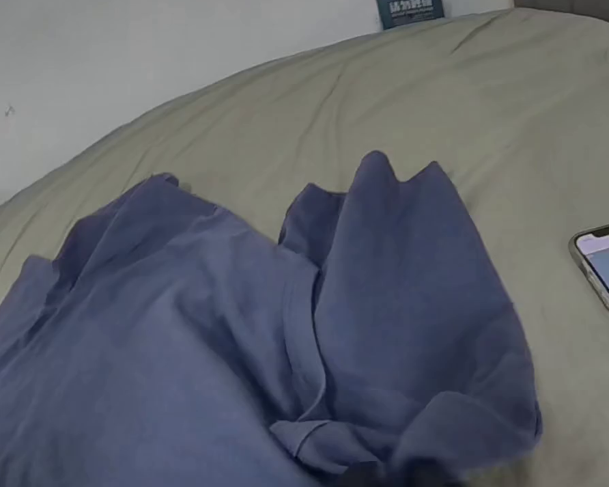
Seen from the camera, pixel <296, 25> lies further off than pixel <396, 253> by about 75.9 cm.
By my estimate, pixel <566, 0> is 55.6 cm from the camera.
The estimated distance from pixel <490, 192> to pixel <396, 253> is 10.0 cm.
Seen from the camera, pixel <490, 192> lies at a depth of 25.9 cm.
The distance between the lens and pixel <502, 285> is 18.2 cm.
